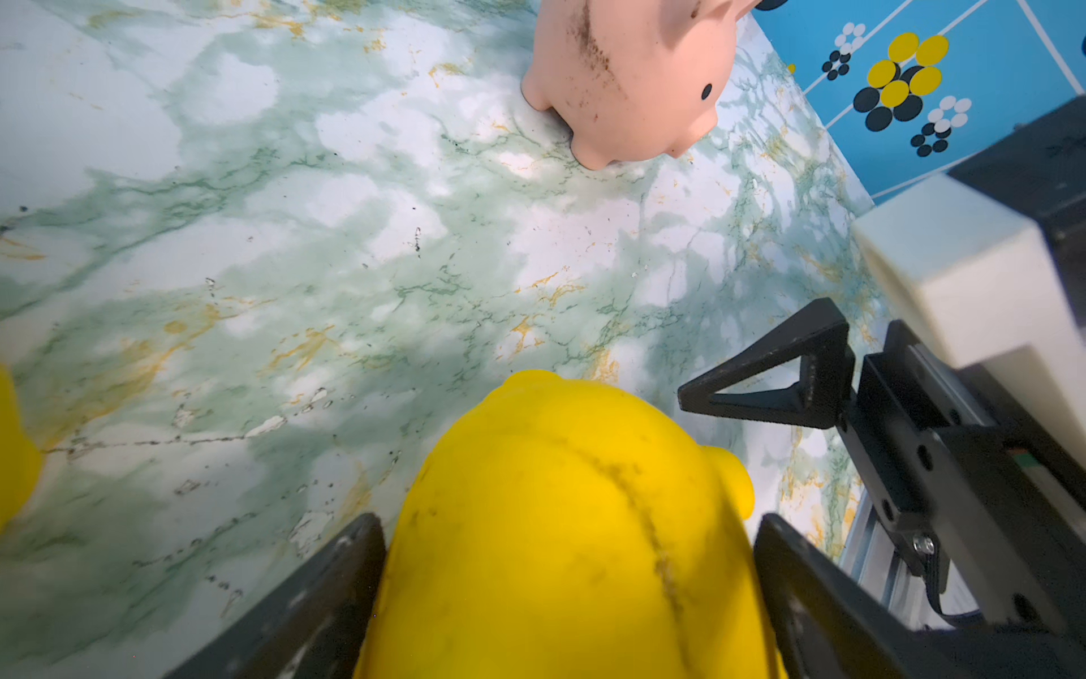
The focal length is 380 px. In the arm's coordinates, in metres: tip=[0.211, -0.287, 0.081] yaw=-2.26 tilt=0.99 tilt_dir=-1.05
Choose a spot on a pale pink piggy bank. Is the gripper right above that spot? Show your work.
Pale pink piggy bank: at (631, 62)
Going straight down, the gripper lands at: (561, 535)
Gap right in the image ≈ 0.038 m
Gap up in the image ≈ 0.192 m
Image right, in the arm's axes = (cos(yaw), sin(yaw)) = (cos(-2.26), sin(-2.26)) = (-0.636, -0.772)
Image up, in the arm's axes = (-sin(yaw), cos(yaw)) = (0.772, -0.636)
Move = gap right * image right + gap up * image up = 0.038 * (-0.636, -0.772) + 0.192 * (0.772, -0.636) = (0.124, -0.151) m
New position = tip + move = (0.211, -0.287) + (0.124, -0.151) = (0.335, -0.438) m
Distance to move = sqrt(0.124^2 + (-0.151)^2) = 0.195 m
Lined up (within 0.02 m)? 0.195 >= 0.02, so no
